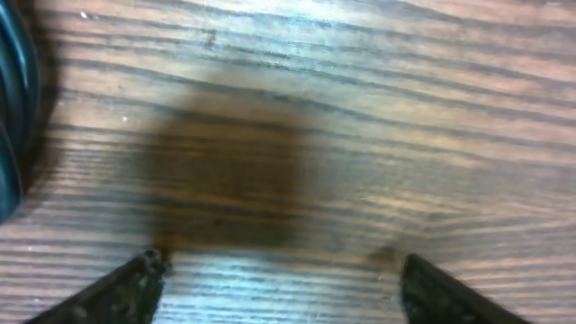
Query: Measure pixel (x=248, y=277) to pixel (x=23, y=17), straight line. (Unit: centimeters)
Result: It's about 10.5 cm.
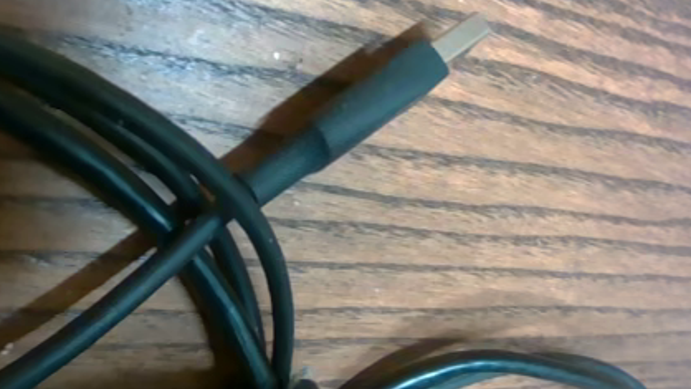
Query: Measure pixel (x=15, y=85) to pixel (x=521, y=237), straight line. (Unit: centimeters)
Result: It's about 10.7 cm.
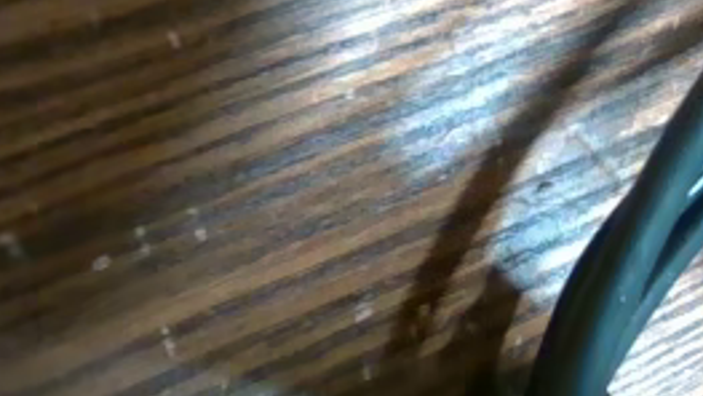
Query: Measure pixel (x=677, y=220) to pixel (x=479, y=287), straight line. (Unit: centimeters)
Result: It's about 2.1 cm.
